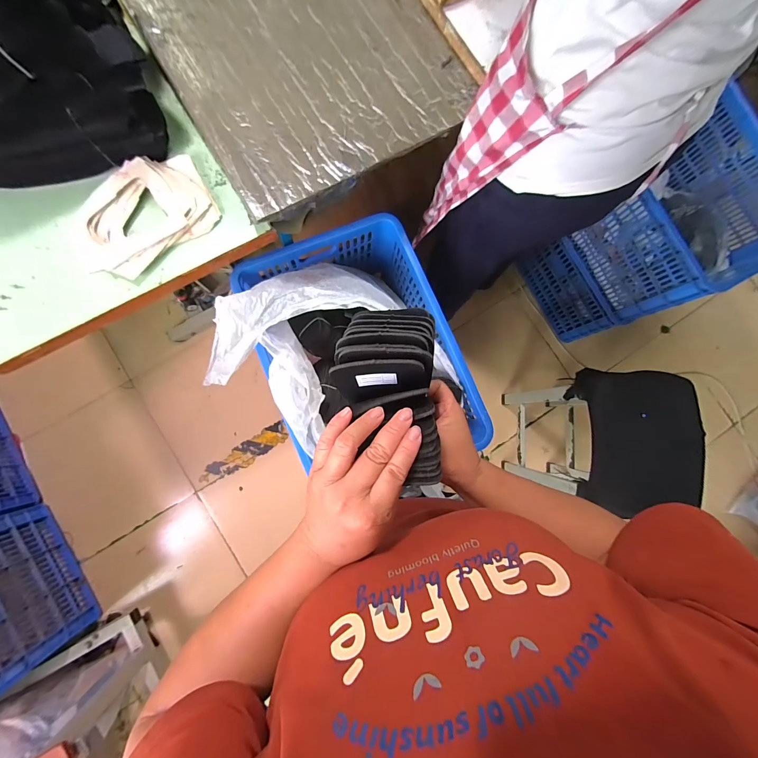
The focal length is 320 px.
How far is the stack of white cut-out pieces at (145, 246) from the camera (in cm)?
55.9
